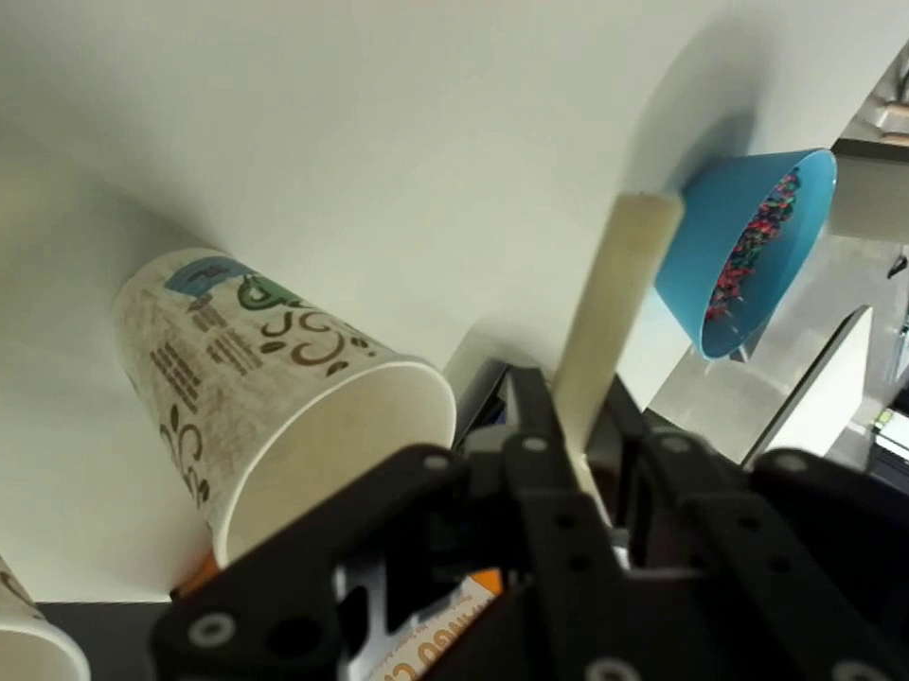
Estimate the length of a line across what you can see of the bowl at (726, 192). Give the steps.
Actual span ~ 14.3 cm
Edge pixels: (689, 335), (781, 152)
Span in pixels = sqrt((781 - 689)**2 + (335 - 152)**2) = 205 px
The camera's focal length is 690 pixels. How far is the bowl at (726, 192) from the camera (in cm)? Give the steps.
Distance from the camera = focal length * actual span / span in pixels = 690 * 14.3 / 205 = 48.1 cm
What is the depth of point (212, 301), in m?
0.232
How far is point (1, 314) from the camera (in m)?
0.226
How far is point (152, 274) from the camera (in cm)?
25.2
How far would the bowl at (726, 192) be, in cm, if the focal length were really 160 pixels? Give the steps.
Distance from the camera = focal length * actual span / span in pixels = 160 * 14.3 / 205 = 11.2 cm
